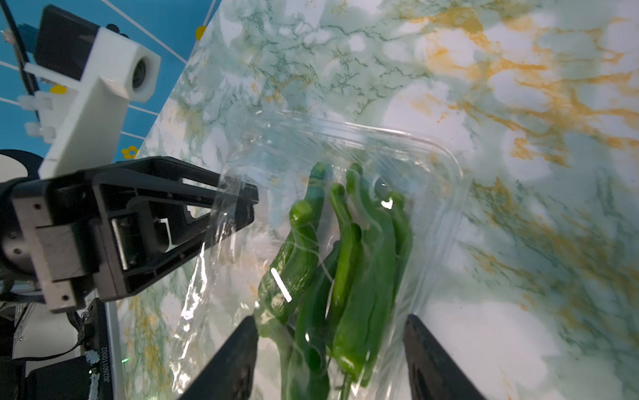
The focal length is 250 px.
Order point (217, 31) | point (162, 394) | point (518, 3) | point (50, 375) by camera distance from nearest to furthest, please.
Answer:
1. point (518, 3)
2. point (162, 394)
3. point (217, 31)
4. point (50, 375)

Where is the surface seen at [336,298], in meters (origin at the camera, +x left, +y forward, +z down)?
(-0.009, 0.134, 0.048)

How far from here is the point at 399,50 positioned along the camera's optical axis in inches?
6.71

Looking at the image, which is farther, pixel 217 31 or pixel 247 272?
pixel 217 31

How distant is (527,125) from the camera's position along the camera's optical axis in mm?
127

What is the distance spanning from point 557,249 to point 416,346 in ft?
0.292

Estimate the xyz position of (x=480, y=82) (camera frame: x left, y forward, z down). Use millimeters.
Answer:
(-93, 141, -63)

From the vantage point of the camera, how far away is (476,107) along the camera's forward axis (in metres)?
0.141

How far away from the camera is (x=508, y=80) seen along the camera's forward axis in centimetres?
13.3

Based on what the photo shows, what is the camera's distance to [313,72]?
0.211 meters

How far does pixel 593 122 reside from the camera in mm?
113

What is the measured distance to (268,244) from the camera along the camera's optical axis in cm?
21.4

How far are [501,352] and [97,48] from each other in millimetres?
257

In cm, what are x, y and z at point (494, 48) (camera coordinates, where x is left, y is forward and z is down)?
(-10.1, 13.9, -8.1)

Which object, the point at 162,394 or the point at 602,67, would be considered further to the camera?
the point at 162,394

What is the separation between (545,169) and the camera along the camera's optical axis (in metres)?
0.121

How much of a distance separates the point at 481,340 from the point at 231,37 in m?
0.346

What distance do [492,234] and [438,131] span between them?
62 millimetres

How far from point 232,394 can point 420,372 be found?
0.057 metres

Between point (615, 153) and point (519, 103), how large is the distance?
0.044 m

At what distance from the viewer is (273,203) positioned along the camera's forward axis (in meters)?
0.216

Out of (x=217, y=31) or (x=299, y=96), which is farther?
(x=217, y=31)

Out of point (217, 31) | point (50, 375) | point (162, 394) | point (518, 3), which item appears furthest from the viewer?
point (50, 375)
